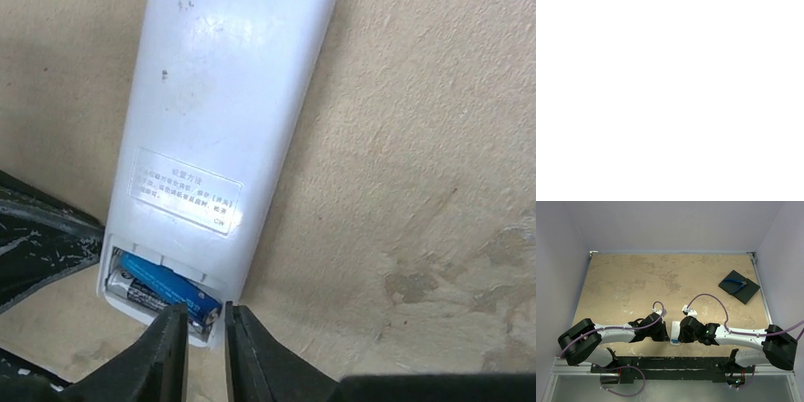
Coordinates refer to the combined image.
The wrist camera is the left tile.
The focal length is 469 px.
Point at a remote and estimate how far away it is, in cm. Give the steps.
Location: (223, 125)
Edges: (125, 124), (285, 153)
Apparent span = sqrt((285 - 125)^2 + (153 - 124)^2) = 163 px
Real span: about 5.4 cm
Depth = focal length * real span / apparent span = 469 * 5.4 / 163 = 15.5 cm
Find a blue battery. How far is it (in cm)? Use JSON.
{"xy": [173, 288], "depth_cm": 16.5}
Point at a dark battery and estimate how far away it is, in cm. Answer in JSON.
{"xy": [128, 285], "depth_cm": 17.6}
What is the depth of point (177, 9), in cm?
13.7
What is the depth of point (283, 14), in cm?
12.6
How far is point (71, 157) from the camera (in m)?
0.19
